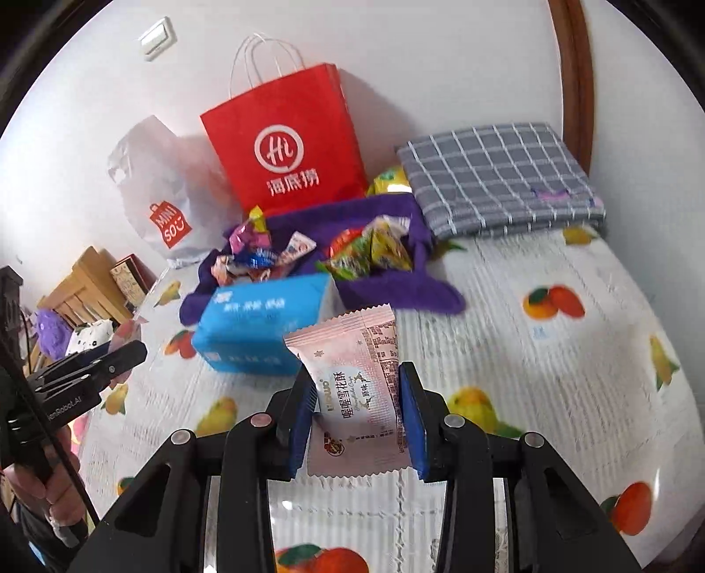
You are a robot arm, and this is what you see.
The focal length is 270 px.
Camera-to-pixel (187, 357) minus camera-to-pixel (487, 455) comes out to 10.2 inches.
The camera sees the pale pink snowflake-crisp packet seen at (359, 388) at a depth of 4.1 inches.
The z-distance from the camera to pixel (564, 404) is 6.8 inches.
